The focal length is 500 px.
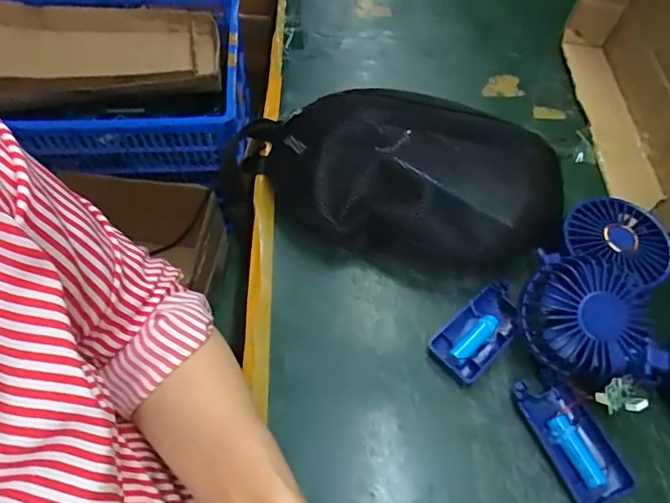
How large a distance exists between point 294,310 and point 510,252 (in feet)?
0.63

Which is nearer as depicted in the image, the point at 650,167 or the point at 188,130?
the point at 650,167

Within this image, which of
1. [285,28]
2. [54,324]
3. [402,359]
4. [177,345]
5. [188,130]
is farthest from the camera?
[188,130]

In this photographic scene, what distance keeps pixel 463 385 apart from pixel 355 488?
114 millimetres

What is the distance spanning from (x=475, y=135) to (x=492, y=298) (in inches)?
5.57

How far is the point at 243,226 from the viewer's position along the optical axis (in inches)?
22.61

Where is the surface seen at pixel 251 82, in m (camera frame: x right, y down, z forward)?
(-0.217, -0.439, 1.292)

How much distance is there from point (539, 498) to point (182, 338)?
279mm

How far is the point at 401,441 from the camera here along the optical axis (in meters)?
0.37

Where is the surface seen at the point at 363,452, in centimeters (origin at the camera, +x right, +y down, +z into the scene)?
(2.1, 14.8, 36.7)

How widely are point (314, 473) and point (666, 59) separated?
55.7 centimetres

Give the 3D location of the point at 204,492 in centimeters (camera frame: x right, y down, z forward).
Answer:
(-8.1, 15.0, 31.0)

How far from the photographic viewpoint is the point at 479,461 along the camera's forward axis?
14.47 inches

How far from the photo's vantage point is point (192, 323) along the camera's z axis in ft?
1.20

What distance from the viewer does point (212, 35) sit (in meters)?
1.16

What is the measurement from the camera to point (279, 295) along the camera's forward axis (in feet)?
1.44

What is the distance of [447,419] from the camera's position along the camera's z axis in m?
0.38

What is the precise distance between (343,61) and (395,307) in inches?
12.79

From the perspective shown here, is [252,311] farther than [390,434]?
Yes

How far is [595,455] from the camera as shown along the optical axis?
0.36 m

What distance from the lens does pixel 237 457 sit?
311 millimetres

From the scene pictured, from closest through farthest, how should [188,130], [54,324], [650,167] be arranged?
[54,324]
[650,167]
[188,130]

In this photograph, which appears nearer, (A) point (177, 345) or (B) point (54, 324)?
(B) point (54, 324)
